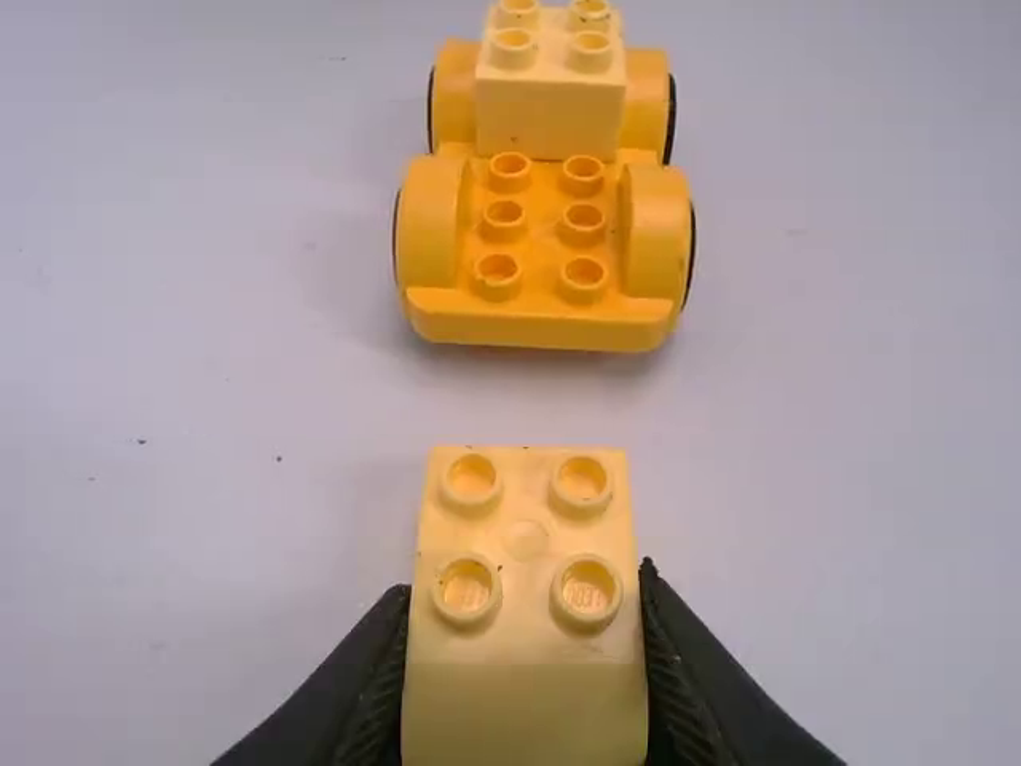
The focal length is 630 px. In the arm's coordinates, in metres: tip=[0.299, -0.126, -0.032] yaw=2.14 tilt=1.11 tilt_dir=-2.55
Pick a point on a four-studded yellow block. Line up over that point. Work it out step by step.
Four-studded yellow block: pixel (527, 535)
Going straight down, the gripper lands at: (527, 615)
Offset right in the image ≈ 0.001 m
Offset up in the image ≈ 0.009 m
Image right, in the arm's axes = (cos(yaw), sin(yaw)) = (cos(2.14), sin(2.14)) = (-0.539, 0.842)
Image up, in the arm's axes = (-sin(yaw), cos(yaw)) = (-0.842, -0.539)
Move = offset right × image right + offset up × image up = 0.001 × (-0.539, 0.842) + 0.009 × (-0.842, -0.539) = (-0.008, -0.004) m
Goal = tip + move = (0.299, -0.126) + (-0.008, -0.004) = (0.291, -0.130) m
Distance to move = √((-0.008)² + (-0.004)²) = 0.009 m
Lined up before the move (within 0.02 m)? 0.009 < 0.02, so yes
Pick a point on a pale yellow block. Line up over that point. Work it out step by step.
Pale yellow block: pixel (551, 112)
Going straight down, the gripper lands at: (527, 615)
Offset right in the image ≈ 0.007 m
Offset up in the image ≈ 0.099 m
Image right, in the arm's axes = (cos(yaw), sin(yaw)) = (cos(2.14), sin(2.14)) = (-0.539, 0.842)
Image up, in the arm's axes = (-sin(yaw), cos(yaw)) = (-0.842, -0.539)
Move = offset right × image right + offset up × image up = 0.007 × (-0.539, 0.842) + 0.099 × (-0.842, -0.539) = (-0.087, -0.047) m
Goal = tip + move = (0.299, -0.126) + (-0.087, -0.047) = (0.212, -0.173) m
Distance to move = √((-0.087)² + (-0.047)²) = 0.099 m
Lined up before the move (within 0.02 m)? 0.099 ≥ 0.02, so no
